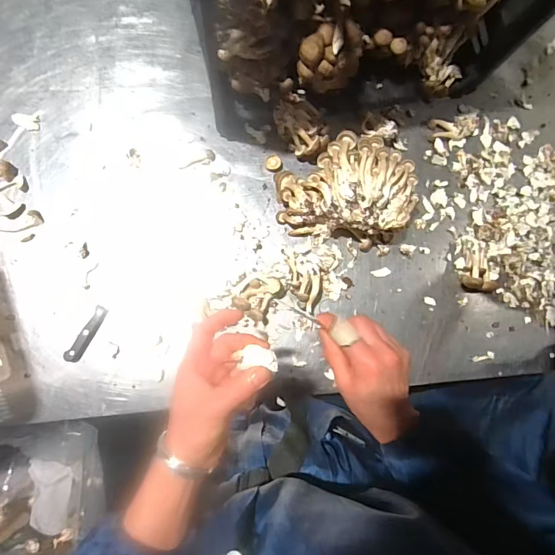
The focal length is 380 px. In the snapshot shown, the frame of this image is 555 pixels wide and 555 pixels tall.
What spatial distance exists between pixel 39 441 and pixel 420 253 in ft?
2.658

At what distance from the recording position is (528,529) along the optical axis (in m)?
0.346

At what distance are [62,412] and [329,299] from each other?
464mm

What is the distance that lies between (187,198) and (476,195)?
20.40 inches

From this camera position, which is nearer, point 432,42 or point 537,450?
point 537,450

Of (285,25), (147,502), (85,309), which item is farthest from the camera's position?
(85,309)

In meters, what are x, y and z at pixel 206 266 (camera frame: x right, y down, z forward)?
(-0.117, -0.019, 0.632)

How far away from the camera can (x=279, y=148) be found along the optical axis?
675mm

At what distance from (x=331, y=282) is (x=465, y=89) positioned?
43.6 cm

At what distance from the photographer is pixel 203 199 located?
65.3cm

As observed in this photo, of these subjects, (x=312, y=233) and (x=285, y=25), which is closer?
(x=285, y=25)

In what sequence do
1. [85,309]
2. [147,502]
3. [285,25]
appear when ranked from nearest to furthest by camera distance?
[147,502], [285,25], [85,309]

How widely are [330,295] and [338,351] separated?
0.265 m

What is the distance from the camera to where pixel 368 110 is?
66.8 centimetres

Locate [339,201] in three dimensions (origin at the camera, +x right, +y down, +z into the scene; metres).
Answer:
(0.095, -0.117, 0.585)

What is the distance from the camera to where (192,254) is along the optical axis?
636 mm

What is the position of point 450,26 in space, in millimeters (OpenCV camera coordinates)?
(275, -401, 612)

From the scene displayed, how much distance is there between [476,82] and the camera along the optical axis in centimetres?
68.0

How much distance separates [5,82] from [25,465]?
2.747ft

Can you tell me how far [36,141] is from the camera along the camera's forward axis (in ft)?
2.113

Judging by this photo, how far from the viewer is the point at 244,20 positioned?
19.90 inches

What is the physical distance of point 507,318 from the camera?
0.679 m
